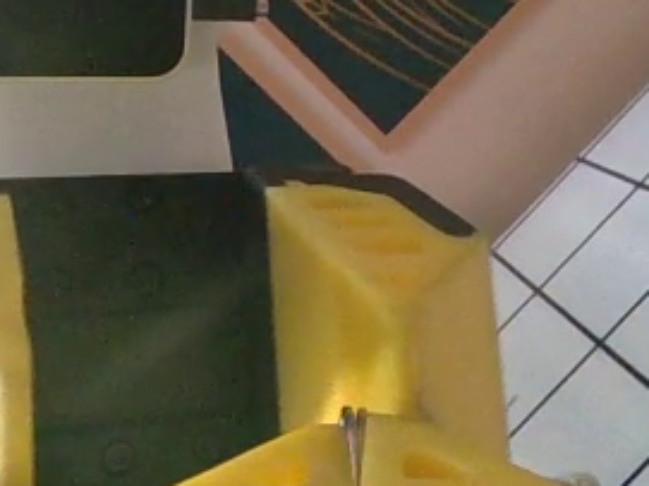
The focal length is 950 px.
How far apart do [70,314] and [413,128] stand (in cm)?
62.8

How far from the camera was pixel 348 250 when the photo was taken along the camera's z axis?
5.03 inches

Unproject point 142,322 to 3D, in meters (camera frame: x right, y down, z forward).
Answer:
(-0.032, 0.014, 0.170)

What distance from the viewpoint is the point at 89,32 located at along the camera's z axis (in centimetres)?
17.0

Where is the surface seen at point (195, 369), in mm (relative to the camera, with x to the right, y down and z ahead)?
(-23, 22, 173)

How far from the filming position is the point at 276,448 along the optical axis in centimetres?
8.5

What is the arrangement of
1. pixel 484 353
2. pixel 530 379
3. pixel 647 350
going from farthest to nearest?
pixel 530 379 > pixel 647 350 > pixel 484 353

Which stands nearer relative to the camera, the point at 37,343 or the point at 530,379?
the point at 37,343

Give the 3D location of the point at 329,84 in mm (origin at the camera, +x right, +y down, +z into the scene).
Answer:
(4, -128, 758)

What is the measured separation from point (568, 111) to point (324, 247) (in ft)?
2.28

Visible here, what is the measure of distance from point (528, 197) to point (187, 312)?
65.7cm

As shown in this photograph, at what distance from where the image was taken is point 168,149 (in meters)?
0.18

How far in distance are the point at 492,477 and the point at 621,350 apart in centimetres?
48.1

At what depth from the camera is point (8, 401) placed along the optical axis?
91 mm

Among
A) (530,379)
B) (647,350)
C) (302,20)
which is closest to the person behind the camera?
(647,350)

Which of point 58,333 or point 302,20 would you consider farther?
point 302,20

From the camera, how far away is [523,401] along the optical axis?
574 mm

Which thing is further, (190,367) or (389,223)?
(190,367)

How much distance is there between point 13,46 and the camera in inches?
6.56

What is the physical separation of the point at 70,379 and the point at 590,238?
530mm

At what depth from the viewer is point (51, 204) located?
166 mm

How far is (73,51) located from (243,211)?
43 mm

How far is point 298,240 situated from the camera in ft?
0.47
